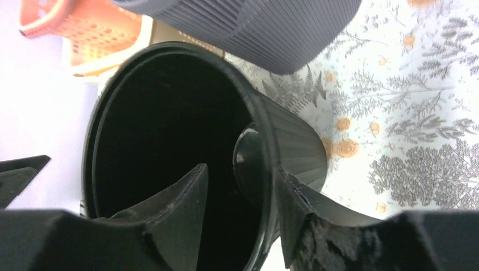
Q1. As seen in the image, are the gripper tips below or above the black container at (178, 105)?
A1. below

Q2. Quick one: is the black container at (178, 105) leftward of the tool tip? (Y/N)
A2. Y

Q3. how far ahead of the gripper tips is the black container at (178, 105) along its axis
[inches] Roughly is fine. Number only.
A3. 6

